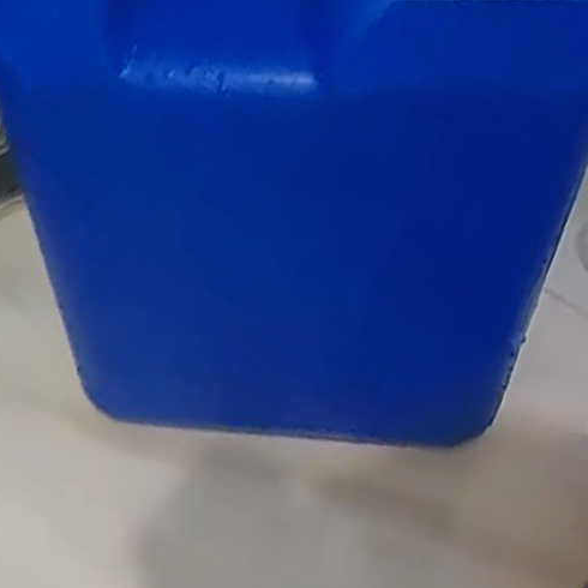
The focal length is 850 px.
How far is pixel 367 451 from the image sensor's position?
0.685 meters

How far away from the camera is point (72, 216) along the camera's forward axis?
506 mm

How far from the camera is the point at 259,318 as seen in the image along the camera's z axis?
1.822 ft

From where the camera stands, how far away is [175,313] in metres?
0.555

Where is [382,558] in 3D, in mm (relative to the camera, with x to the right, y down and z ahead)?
(61, 187, 599)

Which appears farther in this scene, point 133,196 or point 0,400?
point 0,400

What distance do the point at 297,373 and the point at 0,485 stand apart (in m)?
0.239

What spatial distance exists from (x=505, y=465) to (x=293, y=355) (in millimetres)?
219

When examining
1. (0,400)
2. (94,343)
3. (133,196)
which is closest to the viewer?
(133,196)

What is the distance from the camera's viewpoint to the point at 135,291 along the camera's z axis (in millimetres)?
546

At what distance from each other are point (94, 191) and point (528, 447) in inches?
15.66

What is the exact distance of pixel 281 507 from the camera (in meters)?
0.618

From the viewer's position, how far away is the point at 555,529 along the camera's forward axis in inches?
26.98

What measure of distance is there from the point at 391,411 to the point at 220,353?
5.16 inches

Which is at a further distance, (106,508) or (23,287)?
(23,287)

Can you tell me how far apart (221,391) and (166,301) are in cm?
8.8

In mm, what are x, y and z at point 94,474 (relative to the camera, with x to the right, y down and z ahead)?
(-150, 136, 621)

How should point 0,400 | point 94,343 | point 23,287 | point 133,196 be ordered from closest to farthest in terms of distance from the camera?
point 133,196 → point 94,343 → point 0,400 → point 23,287

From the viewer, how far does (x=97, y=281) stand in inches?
21.39

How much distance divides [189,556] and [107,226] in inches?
9.80

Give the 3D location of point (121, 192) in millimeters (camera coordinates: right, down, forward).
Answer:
(-100, -58, 488)

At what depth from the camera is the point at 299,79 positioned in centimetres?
41.7
